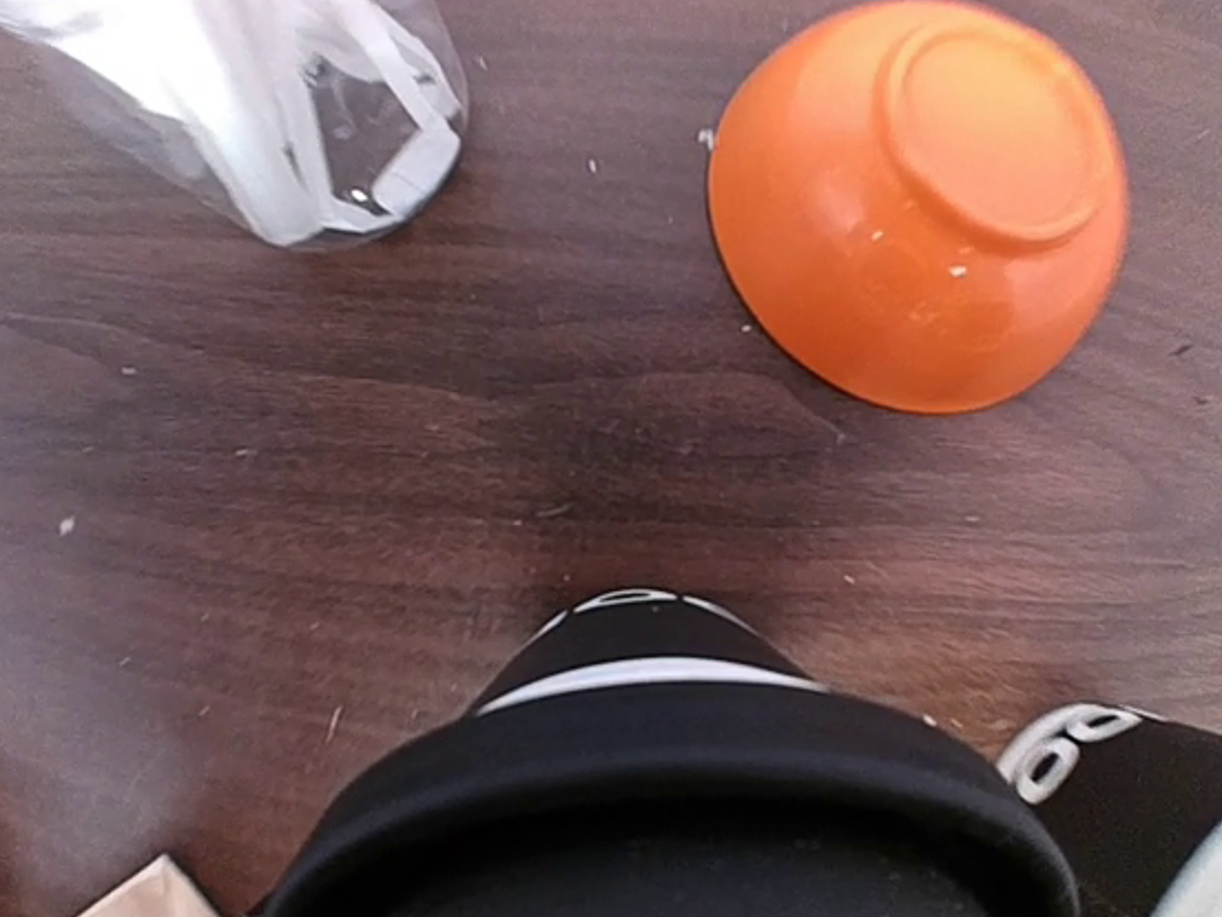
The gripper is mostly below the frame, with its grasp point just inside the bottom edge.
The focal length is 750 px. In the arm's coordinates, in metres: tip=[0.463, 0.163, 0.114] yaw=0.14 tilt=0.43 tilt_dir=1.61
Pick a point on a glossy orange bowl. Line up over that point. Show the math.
Glossy orange bowl: at (919, 204)
Where the gripper would land: (655, 700)
Error right in the image ≈ 0.055 m
Error up in the image ≈ 0.111 m
Image right, in the arm's axes = (cos(yaw), sin(yaw)) = (cos(0.14), sin(0.14)) = (0.990, 0.140)
Image up, in the arm's axes = (-sin(yaw), cos(yaw)) = (-0.140, 0.990)
Move = error right * image right + error up * image up = 0.055 * (0.990, 0.140) + 0.111 * (-0.140, 0.990) = (0.039, 0.118) m
New position = tip + move = (0.463, 0.163) + (0.039, 0.118) = (0.502, 0.281) m
Length of the move = sqrt(0.039^2 + 0.118^2) = 0.124 m
Already lined up (within 0.02 m)? 0.124 >= 0.02, so no
